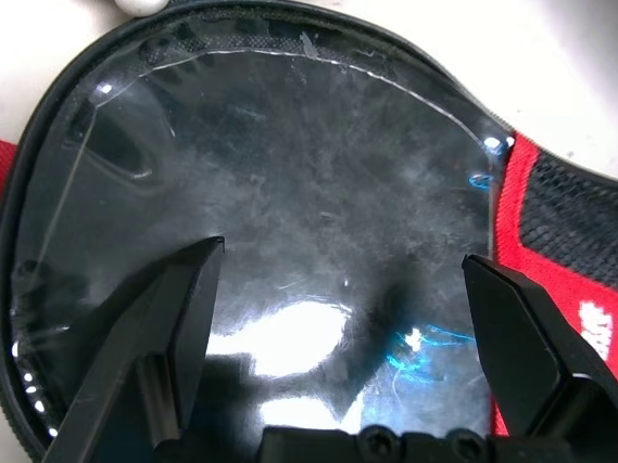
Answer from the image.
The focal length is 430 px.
**Question:** What's the distance from my viewpoint to the spot at pixel x=19, y=120, in m? No need to be exact. Number only.
**Answer:** 0.15

**Question:** What's the distance from my viewpoint to the spot at pixel x=454, y=445, in m? No need to be exact. Number only.
**Answer:** 0.06

**Question:** What's the distance from my viewpoint to the spot at pixel x=408, y=439, in m? No need to be exact. Number only.
**Answer:** 0.06

**Question:** What's the distance from my viewpoint to the spot at pixel x=600, y=452, in m? No need to be exact. Number only.
**Answer:** 0.07

**Question:** What's the distance from my viewpoint to the spot at pixel x=595, y=401, in m? No need to be exact. Number only.
**Answer:** 0.08

**Question:** What's the distance from my viewpoint to the spot at pixel x=535, y=444, in m? No need to be exact. Number only.
**Answer:** 0.06

**Question:** How far back from the lens is the spot at pixel x=7, y=117, in m? No need to be exact. Number only.
**Answer:** 0.15

